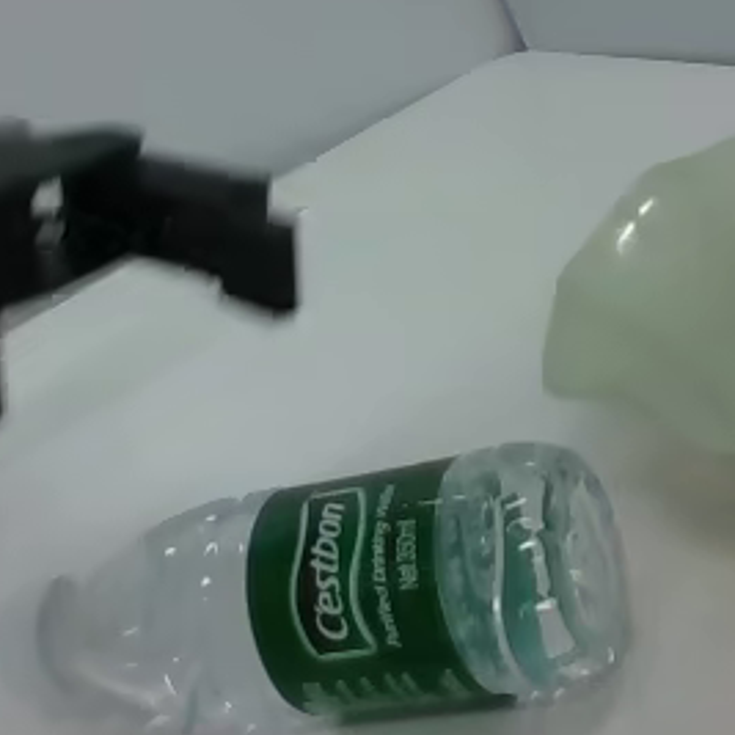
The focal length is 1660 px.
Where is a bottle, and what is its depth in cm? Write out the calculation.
Pixel: (455, 582)
Endpoints: (312, 487), (345, 718)
Size in the image = sqrt((345 - 312)**2 + (718 - 487)**2) = 233 px
True size ~ 5.9 cm
Distance = focal length * true size / size in the image = 1660 * 5.9 / 233 = 42.0 cm
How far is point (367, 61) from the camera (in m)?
0.932
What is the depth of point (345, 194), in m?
0.846
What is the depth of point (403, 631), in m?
0.399
